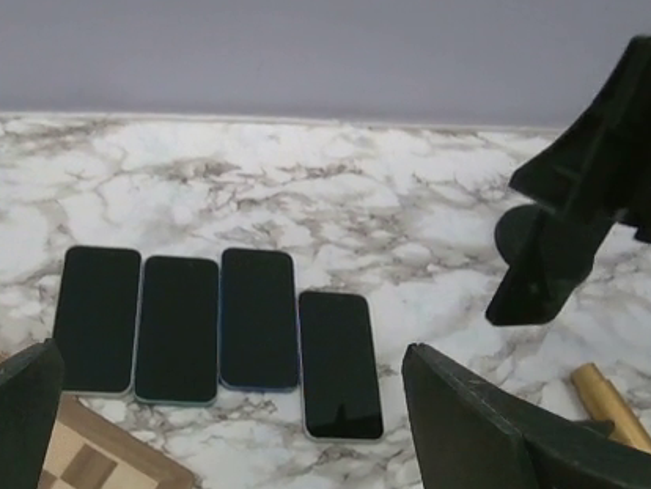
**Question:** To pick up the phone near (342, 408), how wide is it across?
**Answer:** 6.8 centimetres

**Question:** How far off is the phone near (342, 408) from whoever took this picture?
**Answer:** 53.2 centimetres

